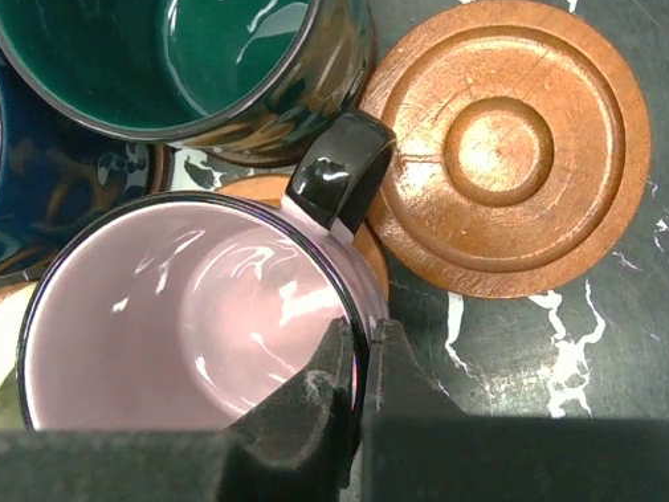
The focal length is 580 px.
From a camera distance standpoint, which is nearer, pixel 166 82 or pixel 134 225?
pixel 134 225

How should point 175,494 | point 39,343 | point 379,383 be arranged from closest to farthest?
point 175,494
point 379,383
point 39,343

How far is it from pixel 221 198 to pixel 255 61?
0.104 meters

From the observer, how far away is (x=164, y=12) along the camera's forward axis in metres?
0.217

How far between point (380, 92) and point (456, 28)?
3.6 cm

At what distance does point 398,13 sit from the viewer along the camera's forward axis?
0.220m

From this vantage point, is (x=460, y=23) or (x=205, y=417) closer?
(x=205, y=417)

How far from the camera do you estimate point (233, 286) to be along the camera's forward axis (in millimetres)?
175

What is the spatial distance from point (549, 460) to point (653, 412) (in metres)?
0.222

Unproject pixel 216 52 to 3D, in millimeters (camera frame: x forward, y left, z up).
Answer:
(222, 43, 74)

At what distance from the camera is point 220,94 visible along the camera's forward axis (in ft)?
0.726

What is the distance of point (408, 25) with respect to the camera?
220 millimetres

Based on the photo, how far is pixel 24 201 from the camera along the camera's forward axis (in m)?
0.166

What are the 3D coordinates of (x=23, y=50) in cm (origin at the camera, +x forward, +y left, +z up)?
(15.1, 7.6, 4.9)

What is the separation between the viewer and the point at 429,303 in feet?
0.745

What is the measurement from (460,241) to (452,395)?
2.51 inches

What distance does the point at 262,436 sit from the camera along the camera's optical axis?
2.98 inches

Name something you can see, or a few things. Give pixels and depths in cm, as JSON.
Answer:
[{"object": "bare orange coaster", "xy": [508, 145], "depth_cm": 21.1}, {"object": "dark green cup", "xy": [166, 20], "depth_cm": 21.8}, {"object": "mauve-pink cup", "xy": [186, 325], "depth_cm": 17.8}]
